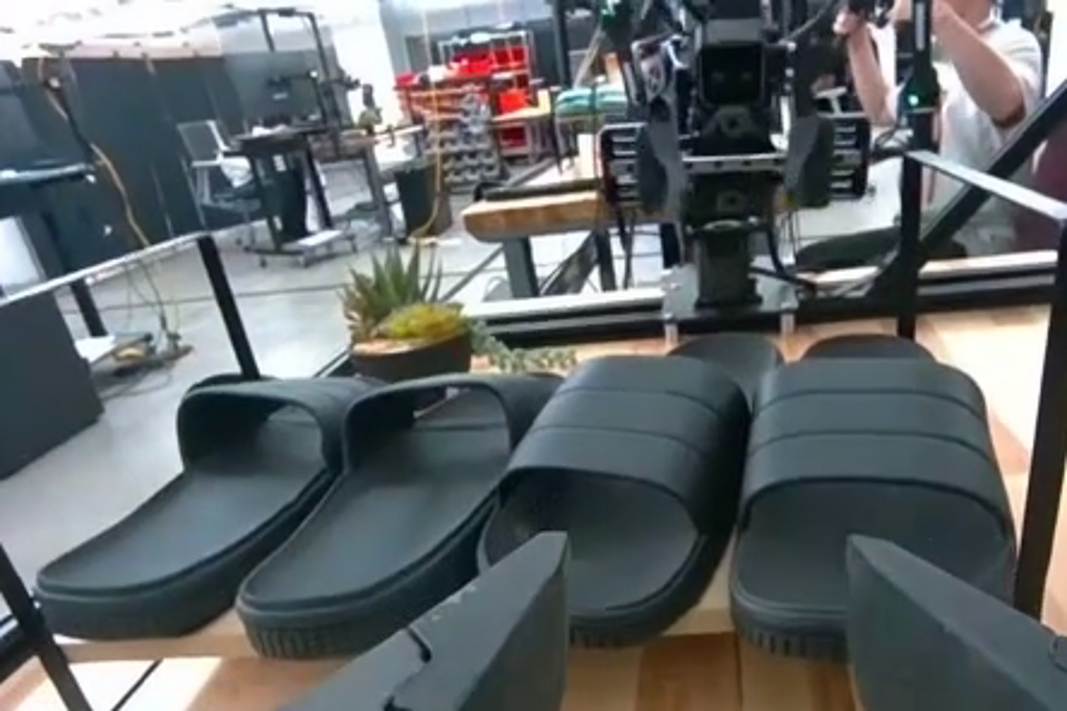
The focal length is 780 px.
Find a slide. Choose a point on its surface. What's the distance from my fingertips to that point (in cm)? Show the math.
Where the fingertips would meet: pixel (721, 575), depth ≈ 11.0 cm
Slide: pixel (145, 584), depth ≈ 30.8 cm
Ahead = object depth - fingertip depth = 30.8 - 11.0 = 19.8 cm
Right of the fingertips ≈ -21.1 cm
Down from the fingertips ≈ 3.9 cm
Straight-line distance = √(ahead² + right² + down²) = √(19.8² + (-21.1)² + 3.9²) = 29.2 cm
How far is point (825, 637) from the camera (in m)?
0.234
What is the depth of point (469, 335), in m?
0.664
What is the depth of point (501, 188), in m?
1.961
